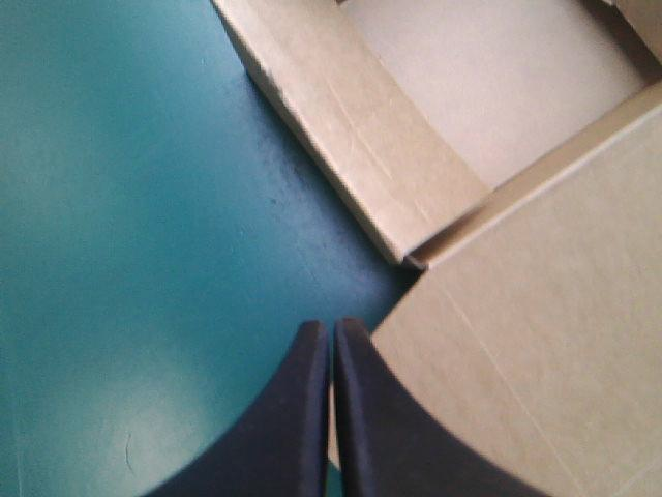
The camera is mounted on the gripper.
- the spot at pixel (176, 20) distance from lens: 38 centimetres.
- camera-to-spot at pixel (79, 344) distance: 35 centimetres.
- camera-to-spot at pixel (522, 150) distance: 35 centimetres.
